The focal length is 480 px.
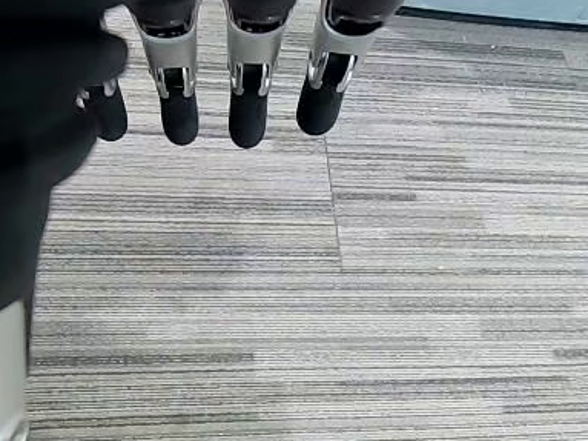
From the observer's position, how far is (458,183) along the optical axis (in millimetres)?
776

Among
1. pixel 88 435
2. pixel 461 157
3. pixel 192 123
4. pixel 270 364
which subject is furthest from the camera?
pixel 461 157

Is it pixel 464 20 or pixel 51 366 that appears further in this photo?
pixel 464 20

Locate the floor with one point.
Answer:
[479, 320]

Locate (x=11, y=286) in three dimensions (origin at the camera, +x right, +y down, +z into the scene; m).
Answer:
(-0.042, 0.010, 0.067)

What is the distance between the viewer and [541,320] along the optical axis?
72.3 cm

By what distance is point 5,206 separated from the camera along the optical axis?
58mm

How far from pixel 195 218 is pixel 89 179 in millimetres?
155

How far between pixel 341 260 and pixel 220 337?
0.20m

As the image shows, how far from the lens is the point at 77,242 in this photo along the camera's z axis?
59.3 centimetres

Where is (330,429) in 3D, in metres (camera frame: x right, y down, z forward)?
(0.043, 0.255, 0.594)

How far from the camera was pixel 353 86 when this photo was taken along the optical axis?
798 mm

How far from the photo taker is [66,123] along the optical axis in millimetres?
62

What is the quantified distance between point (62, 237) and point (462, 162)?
1.944 ft

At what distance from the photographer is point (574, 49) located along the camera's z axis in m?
0.94

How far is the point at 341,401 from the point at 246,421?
0.402 ft

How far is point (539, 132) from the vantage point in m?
0.85

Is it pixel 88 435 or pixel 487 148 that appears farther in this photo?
pixel 487 148
